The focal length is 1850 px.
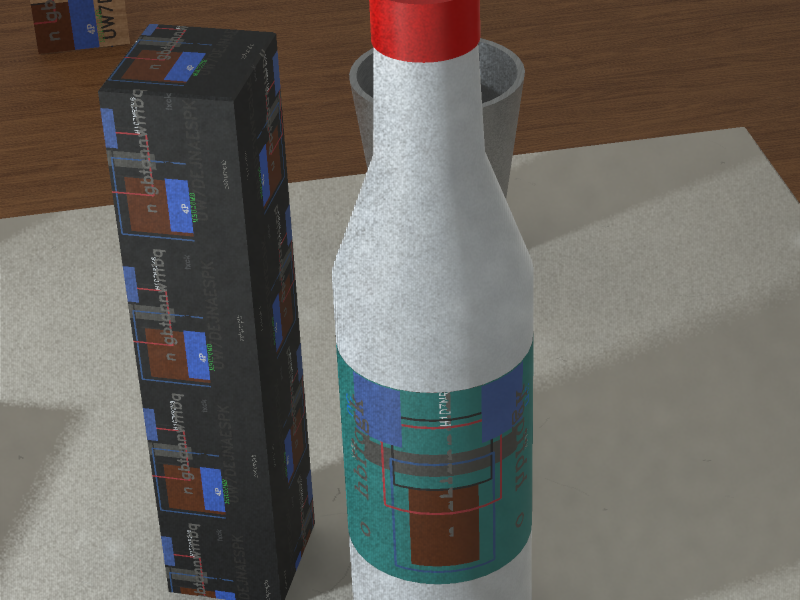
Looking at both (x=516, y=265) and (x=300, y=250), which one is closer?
(x=516, y=265)

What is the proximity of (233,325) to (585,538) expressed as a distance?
16.5cm

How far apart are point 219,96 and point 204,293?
0.069 metres

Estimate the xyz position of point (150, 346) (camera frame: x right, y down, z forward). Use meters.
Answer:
(-0.078, 0.015, 0.577)

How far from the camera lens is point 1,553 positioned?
0.658 metres

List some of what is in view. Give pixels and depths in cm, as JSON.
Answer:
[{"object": "box", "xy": [213, 304], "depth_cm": 56.2}]

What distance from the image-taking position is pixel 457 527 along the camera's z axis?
566 mm

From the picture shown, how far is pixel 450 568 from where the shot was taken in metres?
0.575

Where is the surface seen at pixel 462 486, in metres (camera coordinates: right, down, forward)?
(0.019, 0.056, 0.557)

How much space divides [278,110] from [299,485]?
141mm

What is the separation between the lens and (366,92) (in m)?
0.786

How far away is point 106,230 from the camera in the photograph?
0.837 metres

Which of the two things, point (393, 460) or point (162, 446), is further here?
point (162, 446)

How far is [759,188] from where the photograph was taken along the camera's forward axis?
0.848 metres

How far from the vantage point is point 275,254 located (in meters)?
0.578

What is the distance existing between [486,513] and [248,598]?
0.351 feet

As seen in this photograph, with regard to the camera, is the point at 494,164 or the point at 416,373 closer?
the point at 416,373

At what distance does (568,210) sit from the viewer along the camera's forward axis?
32.98 inches
